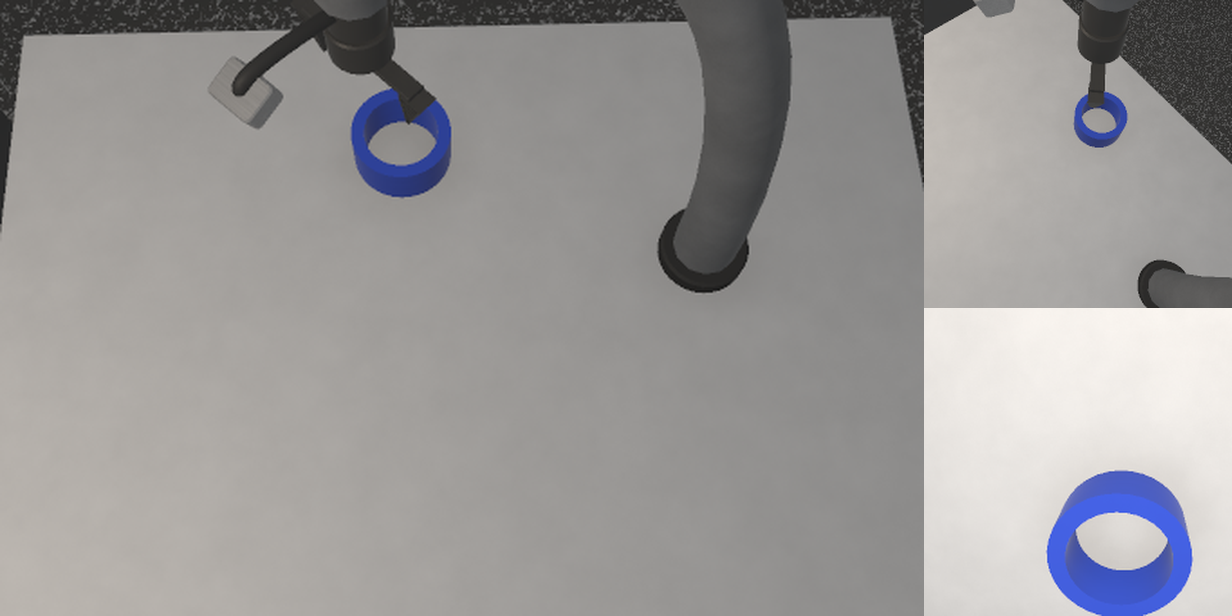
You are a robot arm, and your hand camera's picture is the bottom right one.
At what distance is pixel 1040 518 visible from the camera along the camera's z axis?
311 mm

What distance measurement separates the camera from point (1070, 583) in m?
0.269

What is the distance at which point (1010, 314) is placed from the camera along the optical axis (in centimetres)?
26.7

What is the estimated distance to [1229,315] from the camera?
24.2 cm

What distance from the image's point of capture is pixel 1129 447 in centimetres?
28.2

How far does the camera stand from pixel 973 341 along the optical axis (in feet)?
0.911

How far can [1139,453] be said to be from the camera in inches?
11.10

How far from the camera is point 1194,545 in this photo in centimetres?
29.6

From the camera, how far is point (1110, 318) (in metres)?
0.257
